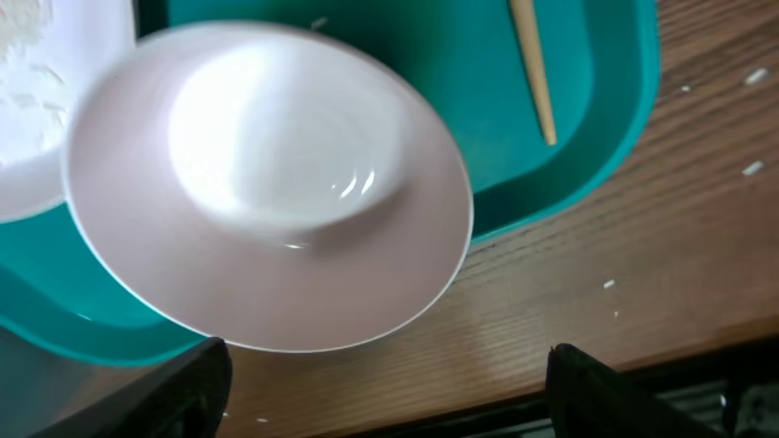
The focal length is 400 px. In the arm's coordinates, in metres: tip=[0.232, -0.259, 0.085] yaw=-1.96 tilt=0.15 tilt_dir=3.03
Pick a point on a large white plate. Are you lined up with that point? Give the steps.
Large white plate: at (66, 38)
Going straight down, the gripper lands at: (381, 210)
Gap right in the picture ≈ -0.100 m
Gap up in the picture ≈ 0.057 m
Picture right, in the arm's axes = (cos(yaw), sin(yaw)) = (cos(-1.96), sin(-1.96)) = (-0.379, -0.925)
Picture up, in the arm's axes = (-sin(yaw), cos(yaw)) = (0.925, -0.379)
Move = gap right · picture right + gap up · picture up = -0.100 · (-0.379, -0.925) + 0.057 · (0.925, -0.379) = (0.091, 0.071) m
New position = tip + move = (0.232, -0.259) + (0.091, 0.071) = (0.323, -0.188) m
Length of the move = √(0.091² + 0.071²) = 0.115 m
Lined up (within 0.02 m)? 0.115 ≥ 0.02, so no
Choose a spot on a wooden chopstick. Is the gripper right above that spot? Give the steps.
Wooden chopstick: at (542, 95)
Going straight down, the gripper lands at: (381, 210)
Gap right in the picture ≈ 0.059 m
Gap up in the picture ≈ 0.038 m
Picture right, in the arm's axes = (cos(yaw), sin(yaw)) = (cos(-1.96), sin(-1.96)) = (-0.379, -0.925)
Picture up, in the arm's axes = (-sin(yaw), cos(yaw)) = (0.925, -0.379)
Move = gap right · picture right + gap up · picture up = 0.059 · (-0.379, -0.925) + 0.038 · (0.925, -0.379) = (0.013, -0.069) m
New position = tip + move = (0.232, -0.259) + (0.013, -0.069) = (0.245, -0.328) m
Length of the move = √(0.013² + (-0.069)²) = 0.070 m
Lined up (within 0.02 m)? 0.070 ≥ 0.02, so no
